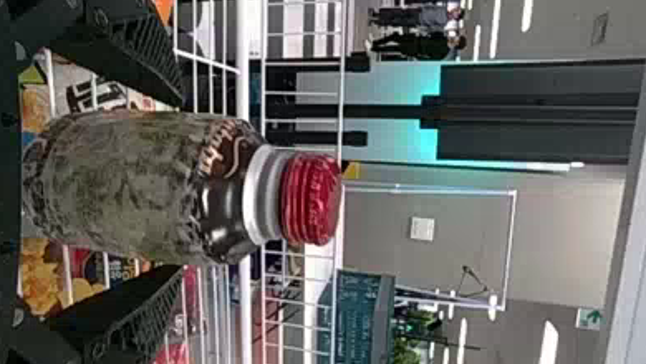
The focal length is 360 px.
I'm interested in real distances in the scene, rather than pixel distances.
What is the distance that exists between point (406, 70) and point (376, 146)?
0.440 metres

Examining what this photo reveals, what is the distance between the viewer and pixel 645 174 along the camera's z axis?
28.3 centimetres

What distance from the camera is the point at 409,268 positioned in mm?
2024

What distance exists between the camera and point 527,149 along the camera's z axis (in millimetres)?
1182

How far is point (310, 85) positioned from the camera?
2.188 m

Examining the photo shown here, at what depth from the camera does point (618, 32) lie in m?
2.851

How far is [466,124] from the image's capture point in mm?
1178

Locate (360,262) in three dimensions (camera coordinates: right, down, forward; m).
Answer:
(0.219, 0.472, 2.109)

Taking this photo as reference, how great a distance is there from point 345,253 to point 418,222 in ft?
1.534

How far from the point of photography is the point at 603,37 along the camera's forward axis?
3046 mm

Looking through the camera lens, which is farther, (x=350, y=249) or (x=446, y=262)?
(x=350, y=249)

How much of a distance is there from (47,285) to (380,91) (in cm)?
185.3

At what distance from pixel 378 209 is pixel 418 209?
21.9 cm

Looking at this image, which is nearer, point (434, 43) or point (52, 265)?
point (52, 265)

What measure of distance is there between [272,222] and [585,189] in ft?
6.921

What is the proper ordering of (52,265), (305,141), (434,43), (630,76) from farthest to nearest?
(434,43) > (305,141) > (630,76) > (52,265)

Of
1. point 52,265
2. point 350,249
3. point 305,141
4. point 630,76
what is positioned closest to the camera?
point 52,265

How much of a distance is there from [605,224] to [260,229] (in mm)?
2175

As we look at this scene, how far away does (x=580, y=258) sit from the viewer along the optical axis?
1.814 metres

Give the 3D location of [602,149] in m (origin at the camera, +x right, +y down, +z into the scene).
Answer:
(0.879, -0.102, 1.123)

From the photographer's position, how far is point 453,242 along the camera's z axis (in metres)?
1.941

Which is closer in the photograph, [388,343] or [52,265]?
[52,265]

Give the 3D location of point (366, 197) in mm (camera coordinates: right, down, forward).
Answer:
(250, 90, 2049)
